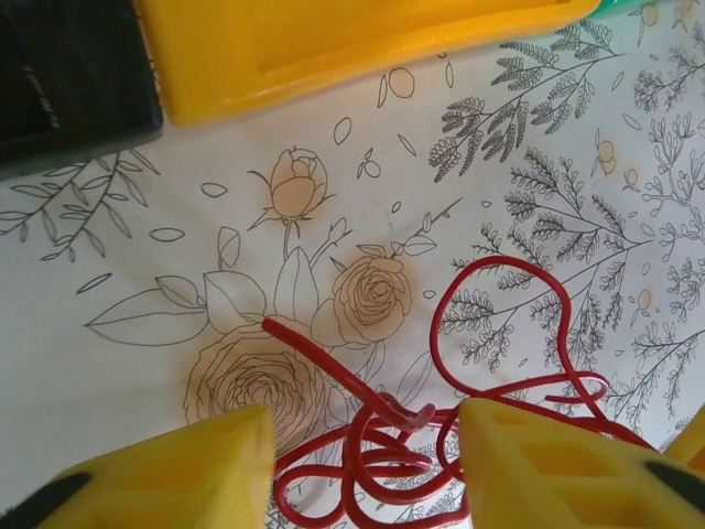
the surface at column 576, row 172 camera depth - 166 millimeters.
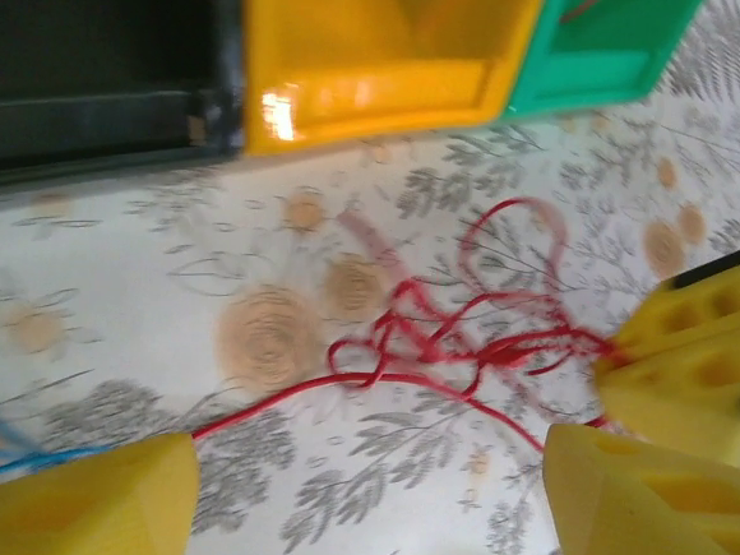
the surface at column 405, row 354 camera depth - 217 millimeters.
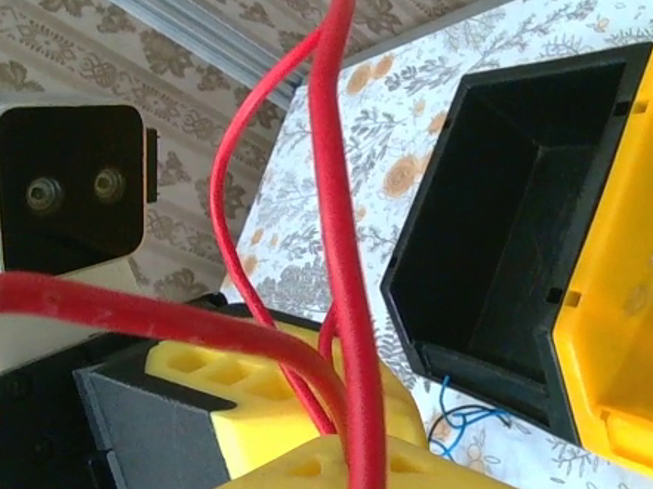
the surface at column 421, row 111 camera depth - 512 millimeters.
